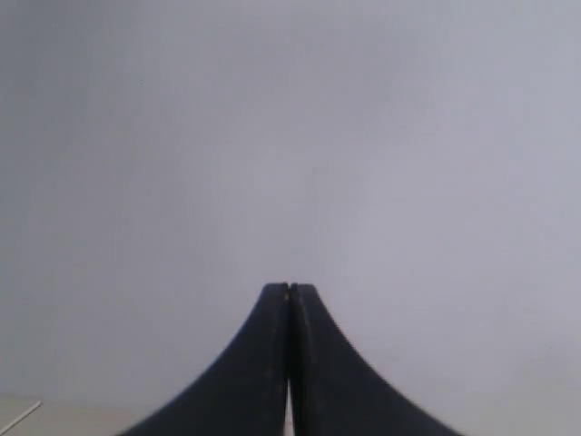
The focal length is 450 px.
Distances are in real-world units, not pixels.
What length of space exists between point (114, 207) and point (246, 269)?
215 mm

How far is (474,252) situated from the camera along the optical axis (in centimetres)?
66.3

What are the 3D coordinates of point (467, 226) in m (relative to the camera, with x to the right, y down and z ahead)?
(0.263, 0.042, 0.659)

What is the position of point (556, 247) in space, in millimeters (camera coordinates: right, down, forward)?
(391, 72, 659)

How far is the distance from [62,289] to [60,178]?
0.17 meters

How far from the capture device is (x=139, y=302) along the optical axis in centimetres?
67.9

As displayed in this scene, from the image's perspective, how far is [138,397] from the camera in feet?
2.27

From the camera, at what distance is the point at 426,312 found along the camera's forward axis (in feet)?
2.21

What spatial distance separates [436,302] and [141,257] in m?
0.45

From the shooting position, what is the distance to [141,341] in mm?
686

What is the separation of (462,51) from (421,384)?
0.49 meters

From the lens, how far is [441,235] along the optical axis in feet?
2.17

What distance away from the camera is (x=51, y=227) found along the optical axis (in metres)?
0.67

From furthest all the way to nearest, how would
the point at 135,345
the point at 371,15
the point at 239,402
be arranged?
the point at 135,345
the point at 371,15
the point at 239,402

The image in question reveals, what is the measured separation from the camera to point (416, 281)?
0.67 metres

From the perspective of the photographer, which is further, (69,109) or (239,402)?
(69,109)

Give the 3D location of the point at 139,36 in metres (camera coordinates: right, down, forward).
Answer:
(-0.213, -0.229, 0.640)

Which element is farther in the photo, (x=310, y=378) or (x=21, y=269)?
(x=21, y=269)

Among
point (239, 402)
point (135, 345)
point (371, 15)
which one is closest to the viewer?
point (239, 402)

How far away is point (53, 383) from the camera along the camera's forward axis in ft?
2.28

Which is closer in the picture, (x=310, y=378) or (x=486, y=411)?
(x=310, y=378)

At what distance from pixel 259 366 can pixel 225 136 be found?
1.954 feet

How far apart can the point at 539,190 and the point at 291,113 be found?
0.38 meters
